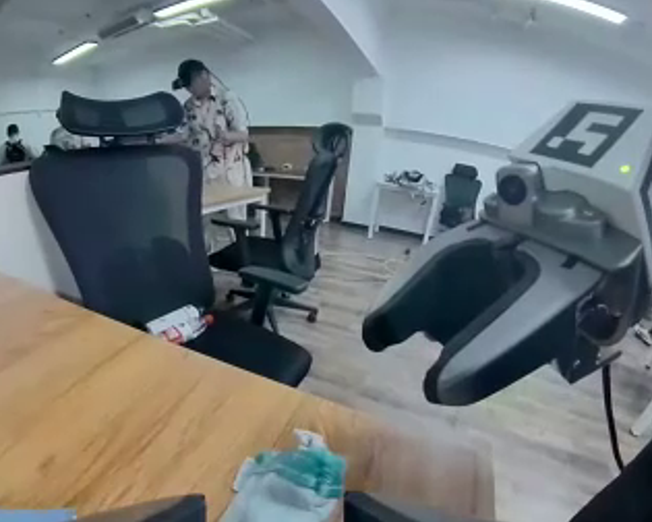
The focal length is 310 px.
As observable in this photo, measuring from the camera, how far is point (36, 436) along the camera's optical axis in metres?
0.178

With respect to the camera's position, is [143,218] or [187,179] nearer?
[143,218]

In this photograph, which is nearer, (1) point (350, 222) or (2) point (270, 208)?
(2) point (270, 208)

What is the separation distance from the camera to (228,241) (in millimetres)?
1788

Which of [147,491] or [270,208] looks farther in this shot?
[270,208]

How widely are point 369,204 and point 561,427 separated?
351.4 centimetres

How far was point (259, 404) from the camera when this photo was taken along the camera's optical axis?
0.275m

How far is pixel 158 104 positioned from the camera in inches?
32.98

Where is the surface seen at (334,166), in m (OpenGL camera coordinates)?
(0.044, 0.458, -1.552)

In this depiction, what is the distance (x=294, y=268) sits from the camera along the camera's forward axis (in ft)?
5.165

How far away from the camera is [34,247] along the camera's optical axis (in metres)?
0.616

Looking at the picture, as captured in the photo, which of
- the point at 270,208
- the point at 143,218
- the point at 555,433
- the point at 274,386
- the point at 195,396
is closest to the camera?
the point at 195,396

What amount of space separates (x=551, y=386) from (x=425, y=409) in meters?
0.993

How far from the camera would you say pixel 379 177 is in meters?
4.258

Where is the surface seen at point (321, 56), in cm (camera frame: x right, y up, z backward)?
(0.7, 267.8, -395.6)

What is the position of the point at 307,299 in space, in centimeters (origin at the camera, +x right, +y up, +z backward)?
(-13.3, -27.6, -226.9)

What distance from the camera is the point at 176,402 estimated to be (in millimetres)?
257

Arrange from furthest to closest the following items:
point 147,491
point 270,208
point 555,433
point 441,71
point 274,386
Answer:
1. point 441,71
2. point 270,208
3. point 555,433
4. point 274,386
5. point 147,491

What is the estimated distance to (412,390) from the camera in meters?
1.455

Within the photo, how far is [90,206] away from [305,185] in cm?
98.5

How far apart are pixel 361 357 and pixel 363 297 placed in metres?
0.802

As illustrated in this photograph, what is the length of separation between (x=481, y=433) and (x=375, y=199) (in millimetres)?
3434

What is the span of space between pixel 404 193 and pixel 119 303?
398.7cm
